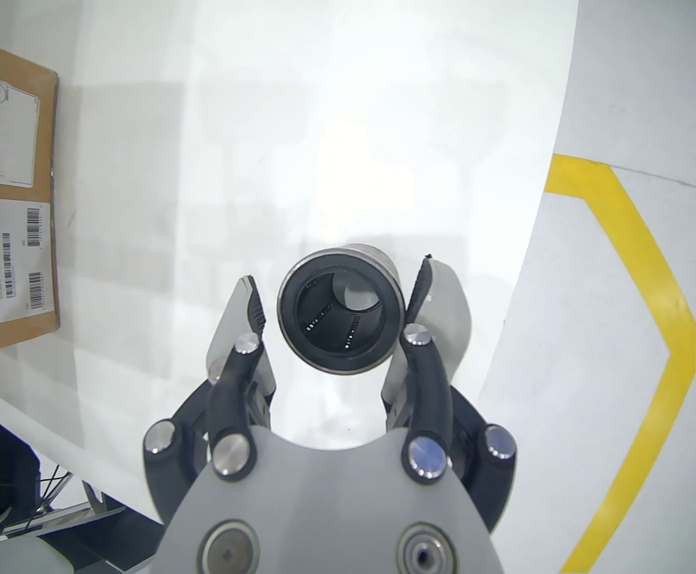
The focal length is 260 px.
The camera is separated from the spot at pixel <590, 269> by 26 inches.
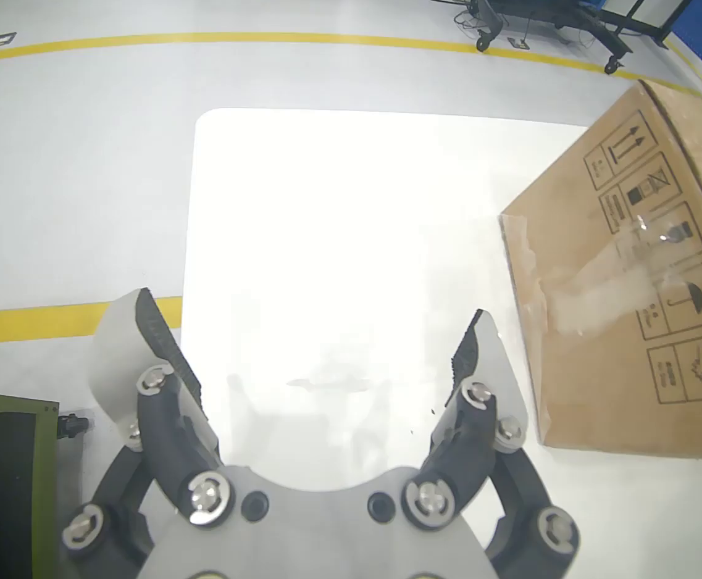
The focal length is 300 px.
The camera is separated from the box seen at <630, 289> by 8 inches.
